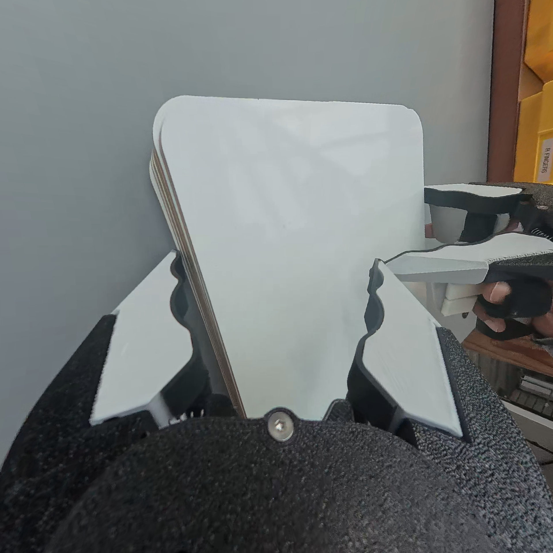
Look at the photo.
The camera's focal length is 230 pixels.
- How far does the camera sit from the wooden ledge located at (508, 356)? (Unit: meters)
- Around 0.681 meters.
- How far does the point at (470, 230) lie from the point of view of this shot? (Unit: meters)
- Around 0.220 meters.
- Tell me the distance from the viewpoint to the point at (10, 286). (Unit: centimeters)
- Roughly 10.9 centimeters.
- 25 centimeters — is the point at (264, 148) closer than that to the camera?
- yes
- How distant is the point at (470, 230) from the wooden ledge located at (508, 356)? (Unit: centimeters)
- About 73.4 centimeters.
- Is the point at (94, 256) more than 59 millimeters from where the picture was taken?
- yes
